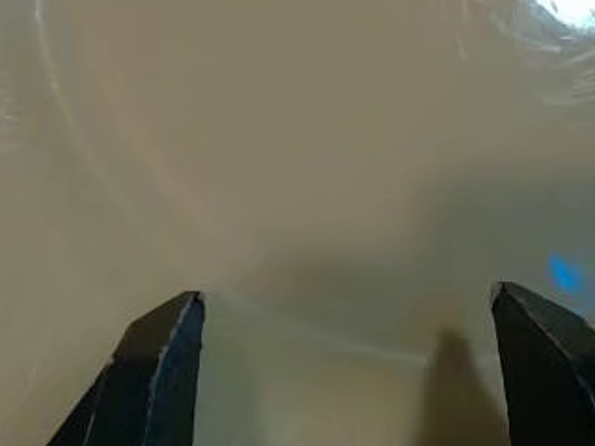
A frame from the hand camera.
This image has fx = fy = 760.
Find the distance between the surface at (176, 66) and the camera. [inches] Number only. 4.9
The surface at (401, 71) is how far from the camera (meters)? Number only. 0.124
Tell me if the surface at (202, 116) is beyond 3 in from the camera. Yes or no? yes
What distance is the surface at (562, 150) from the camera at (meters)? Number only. 0.122
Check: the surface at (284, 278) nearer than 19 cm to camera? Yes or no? yes
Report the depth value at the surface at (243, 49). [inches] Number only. 4.9
